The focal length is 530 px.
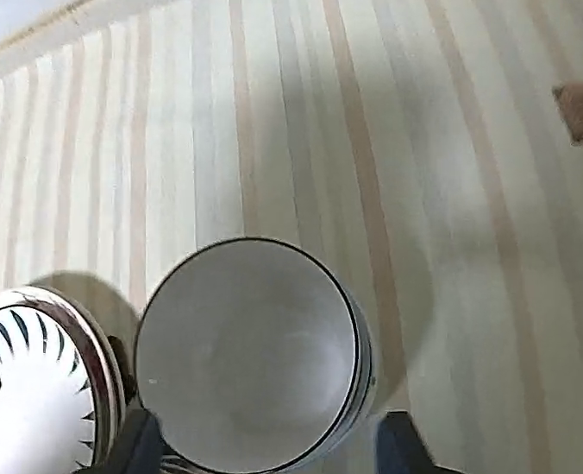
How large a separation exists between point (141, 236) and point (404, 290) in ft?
0.674

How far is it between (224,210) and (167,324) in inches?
4.65

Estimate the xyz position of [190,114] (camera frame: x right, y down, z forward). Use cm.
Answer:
(-8.2, -10.2, 42.5)

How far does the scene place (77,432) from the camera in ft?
1.138

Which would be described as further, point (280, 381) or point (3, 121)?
point (3, 121)

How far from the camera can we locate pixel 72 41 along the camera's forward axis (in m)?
0.503

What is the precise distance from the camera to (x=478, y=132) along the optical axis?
346 mm

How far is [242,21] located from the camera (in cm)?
44.1

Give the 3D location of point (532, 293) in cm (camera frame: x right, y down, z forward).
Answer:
(14.8, 3.2, 30.2)

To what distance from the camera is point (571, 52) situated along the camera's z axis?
34.2 centimetres

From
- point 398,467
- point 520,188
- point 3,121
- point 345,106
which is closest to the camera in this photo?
point 398,467

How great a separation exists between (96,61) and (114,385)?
320 mm

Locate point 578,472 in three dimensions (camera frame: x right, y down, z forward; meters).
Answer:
(0.172, 0.134, 0.258)

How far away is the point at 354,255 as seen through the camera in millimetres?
345

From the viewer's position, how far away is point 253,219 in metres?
0.376

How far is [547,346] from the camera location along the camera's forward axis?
0.289m

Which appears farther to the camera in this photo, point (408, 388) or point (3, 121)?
point (3, 121)

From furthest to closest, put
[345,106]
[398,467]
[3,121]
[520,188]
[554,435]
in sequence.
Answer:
[3,121] > [345,106] > [520,188] > [554,435] > [398,467]

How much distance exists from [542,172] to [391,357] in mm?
158

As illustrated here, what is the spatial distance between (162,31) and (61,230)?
20.9 cm

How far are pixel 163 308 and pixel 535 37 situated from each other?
0.328 meters

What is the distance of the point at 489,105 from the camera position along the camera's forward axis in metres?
0.349
